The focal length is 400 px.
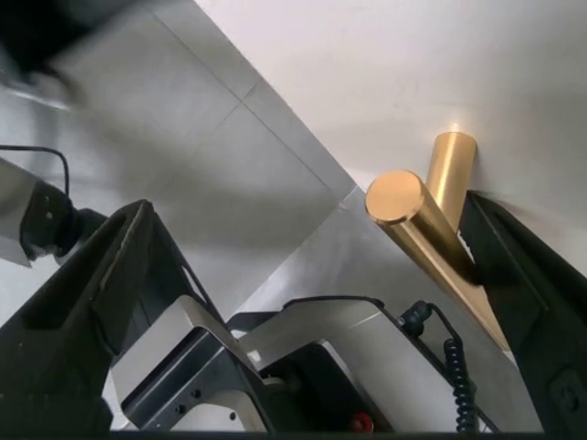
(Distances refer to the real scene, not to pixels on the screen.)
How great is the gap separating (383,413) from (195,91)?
54.1cm

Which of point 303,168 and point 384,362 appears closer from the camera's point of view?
point 384,362

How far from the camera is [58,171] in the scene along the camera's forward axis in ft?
2.00

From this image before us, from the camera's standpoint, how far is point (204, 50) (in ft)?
1.96

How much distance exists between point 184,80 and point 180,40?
58 millimetres

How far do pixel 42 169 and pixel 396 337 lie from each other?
0.58 meters

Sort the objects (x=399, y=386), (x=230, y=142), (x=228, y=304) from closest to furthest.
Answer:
(x=399, y=386) < (x=230, y=142) < (x=228, y=304)

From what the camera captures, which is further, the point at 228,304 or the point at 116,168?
the point at 228,304

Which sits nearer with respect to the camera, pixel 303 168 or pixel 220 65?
pixel 220 65

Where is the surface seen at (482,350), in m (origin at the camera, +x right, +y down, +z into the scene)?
(0.323, 0.223, 0.696)

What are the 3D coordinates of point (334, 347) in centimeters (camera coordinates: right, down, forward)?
(6.0, 18.7, 58.7)

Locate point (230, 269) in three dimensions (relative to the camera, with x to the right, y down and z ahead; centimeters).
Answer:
(-14.6, 11.6, 92.8)

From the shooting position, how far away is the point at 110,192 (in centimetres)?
67.2

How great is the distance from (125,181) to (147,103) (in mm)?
145

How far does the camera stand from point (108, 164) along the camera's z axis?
639 millimetres

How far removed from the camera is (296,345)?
61.6 cm

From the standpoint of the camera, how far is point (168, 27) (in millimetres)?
554

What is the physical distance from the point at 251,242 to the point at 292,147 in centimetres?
24.4

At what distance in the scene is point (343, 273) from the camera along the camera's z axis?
89.5cm

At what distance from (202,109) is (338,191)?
0.40 m

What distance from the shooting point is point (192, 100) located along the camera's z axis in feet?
2.09

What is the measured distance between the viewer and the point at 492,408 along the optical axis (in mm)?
657

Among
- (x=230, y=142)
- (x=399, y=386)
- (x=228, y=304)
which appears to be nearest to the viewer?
(x=399, y=386)
